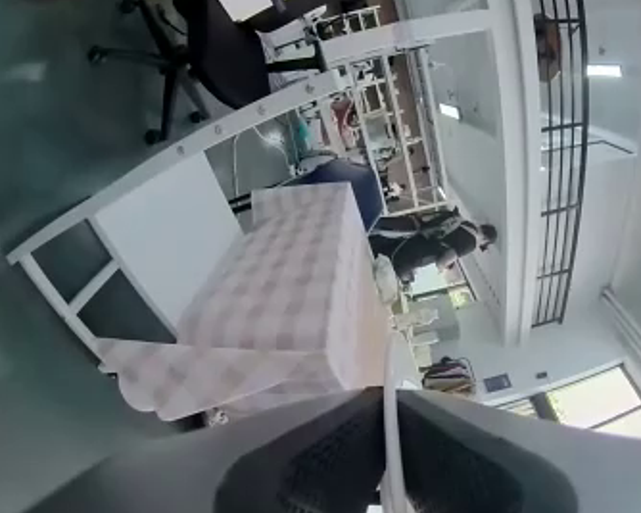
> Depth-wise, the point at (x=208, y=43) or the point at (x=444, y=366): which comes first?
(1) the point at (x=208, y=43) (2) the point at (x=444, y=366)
1
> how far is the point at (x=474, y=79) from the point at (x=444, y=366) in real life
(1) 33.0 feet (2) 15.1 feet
2
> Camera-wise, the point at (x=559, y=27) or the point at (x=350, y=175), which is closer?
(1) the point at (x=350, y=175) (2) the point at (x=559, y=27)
1
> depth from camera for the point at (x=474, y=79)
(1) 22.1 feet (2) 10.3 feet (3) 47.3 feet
2
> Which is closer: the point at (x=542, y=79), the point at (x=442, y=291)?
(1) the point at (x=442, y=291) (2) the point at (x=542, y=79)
2
